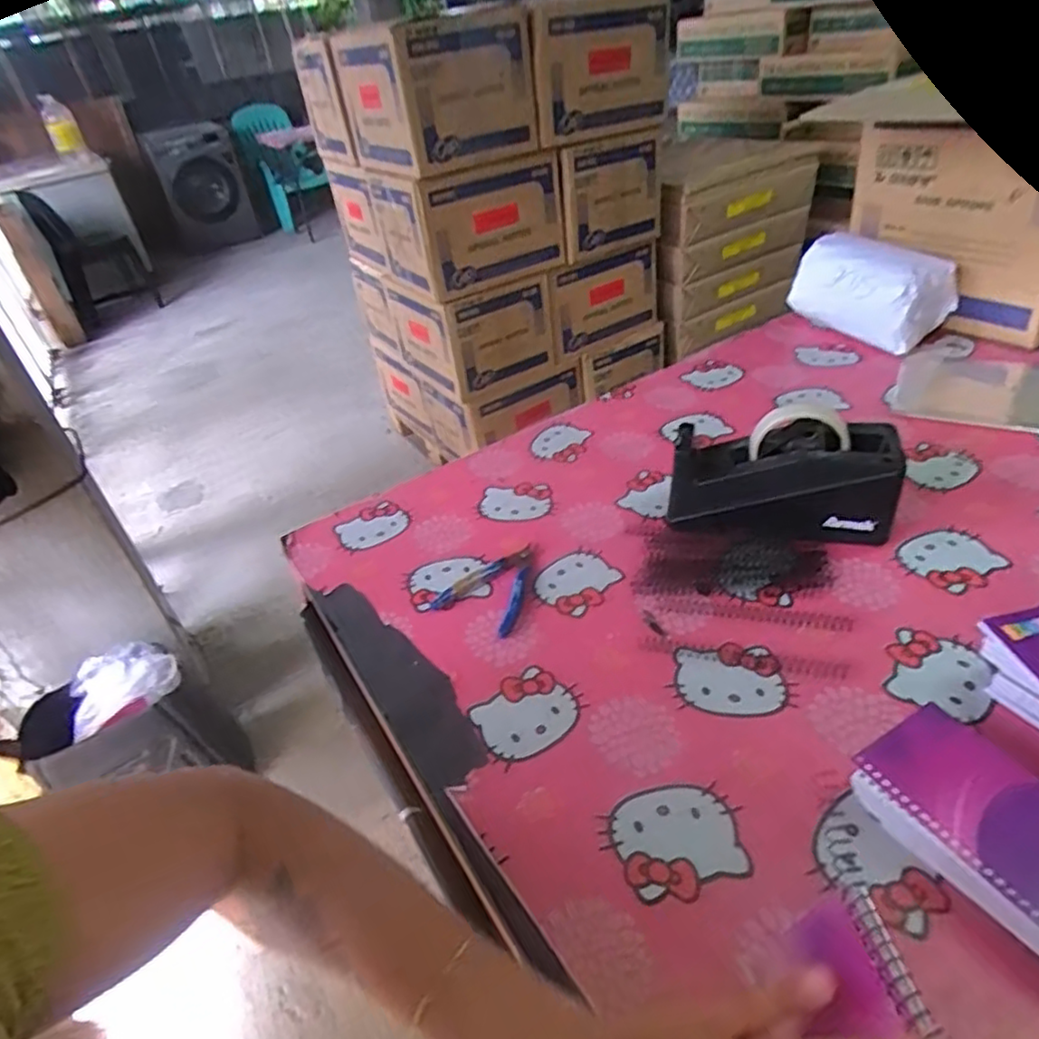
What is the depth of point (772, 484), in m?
0.590
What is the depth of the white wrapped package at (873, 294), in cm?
94.9
